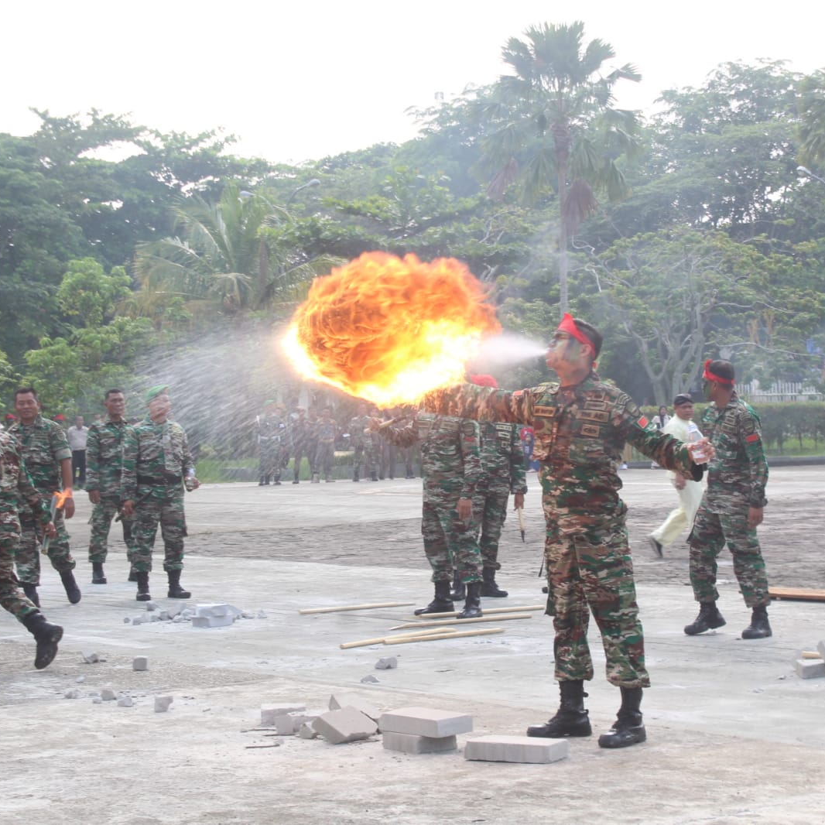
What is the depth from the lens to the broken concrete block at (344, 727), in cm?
641.4
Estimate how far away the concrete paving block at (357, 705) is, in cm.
685.5
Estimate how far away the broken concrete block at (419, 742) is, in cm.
611.7
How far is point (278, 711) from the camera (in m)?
6.78
